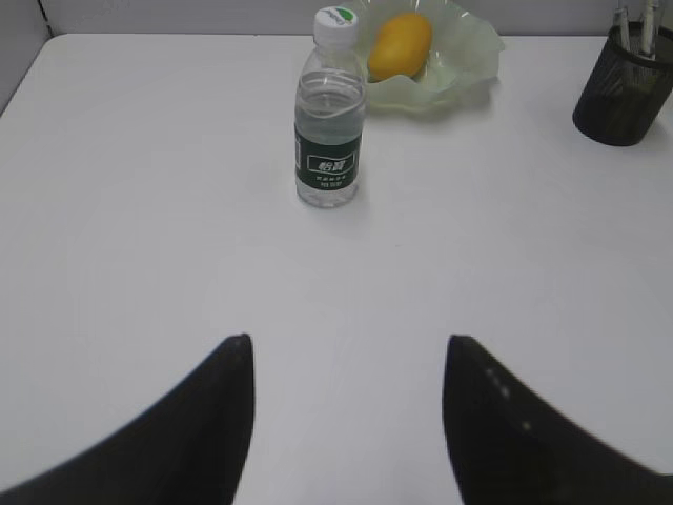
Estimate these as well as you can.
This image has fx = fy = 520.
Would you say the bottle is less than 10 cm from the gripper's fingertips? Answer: No
